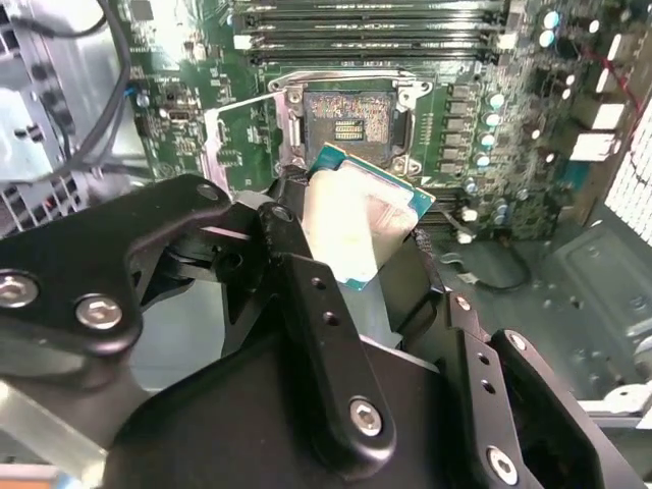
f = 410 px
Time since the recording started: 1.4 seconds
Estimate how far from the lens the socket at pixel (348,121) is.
10 inches
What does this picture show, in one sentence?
It shows a gripper holding a computer chip over a motherboard inside an open computer case.
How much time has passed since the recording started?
1.4 seconds
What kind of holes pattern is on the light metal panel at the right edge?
A mesh of small holes
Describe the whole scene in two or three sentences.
A black robotic gripper reaches into an open computer case and holds a processor chip with a green edge. Below it is a green circuit board with an open CPU socket, memory slots and many small components. Cables and metal panels are visible around the board.
